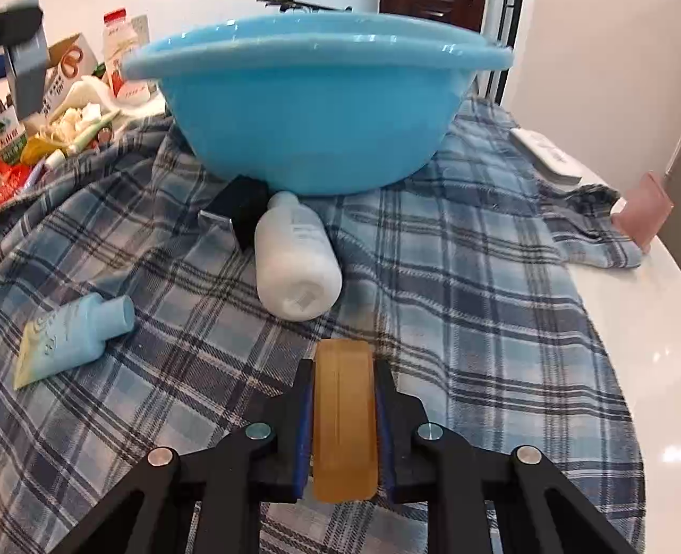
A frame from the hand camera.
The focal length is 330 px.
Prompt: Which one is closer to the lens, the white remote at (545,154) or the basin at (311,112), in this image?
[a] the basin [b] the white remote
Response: [a] the basin

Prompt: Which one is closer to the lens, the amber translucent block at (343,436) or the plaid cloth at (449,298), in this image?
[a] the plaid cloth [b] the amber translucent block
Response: [b] the amber translucent block

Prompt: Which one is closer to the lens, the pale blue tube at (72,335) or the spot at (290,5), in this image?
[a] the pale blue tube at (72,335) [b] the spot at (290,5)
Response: [a] the pale blue tube at (72,335)

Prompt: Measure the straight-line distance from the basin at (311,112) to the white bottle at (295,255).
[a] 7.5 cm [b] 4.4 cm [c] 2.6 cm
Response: [a] 7.5 cm

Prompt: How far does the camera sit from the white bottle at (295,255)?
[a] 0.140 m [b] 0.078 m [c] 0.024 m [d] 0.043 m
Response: [a] 0.140 m

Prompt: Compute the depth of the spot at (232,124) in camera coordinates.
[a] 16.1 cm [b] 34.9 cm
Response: [a] 16.1 cm

